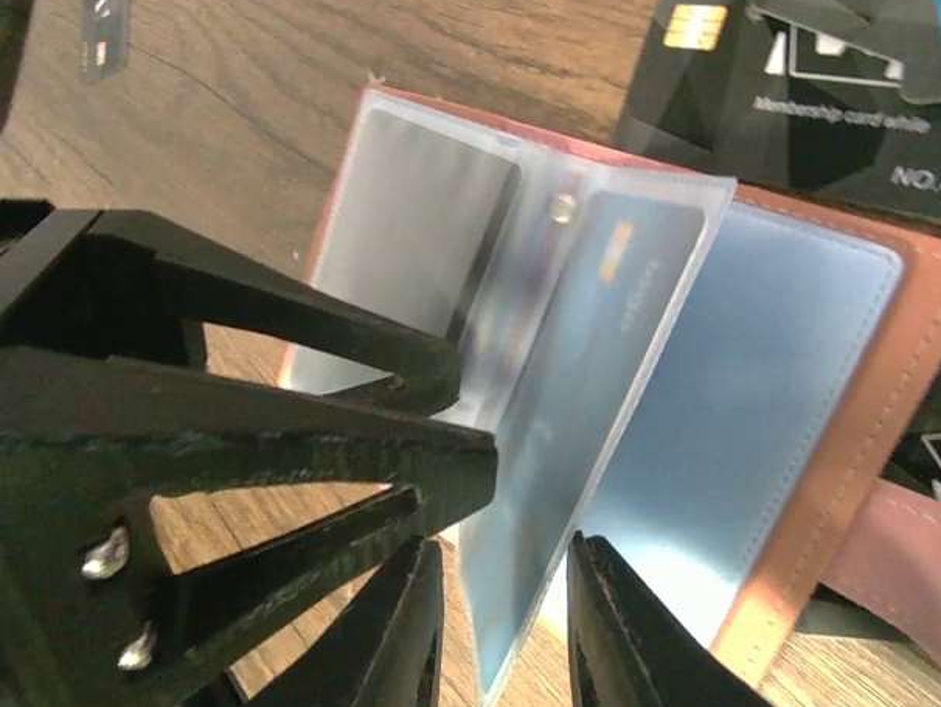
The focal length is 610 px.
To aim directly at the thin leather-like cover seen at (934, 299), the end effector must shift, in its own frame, up.
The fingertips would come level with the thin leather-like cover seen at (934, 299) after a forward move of 1.7 cm.
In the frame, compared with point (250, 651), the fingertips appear higher.
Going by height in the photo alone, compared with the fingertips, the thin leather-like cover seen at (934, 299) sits higher.
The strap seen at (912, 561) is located 6.7 cm from the end effector's fingertips.
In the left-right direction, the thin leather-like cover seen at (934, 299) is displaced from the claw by 6.6 cm to the right.
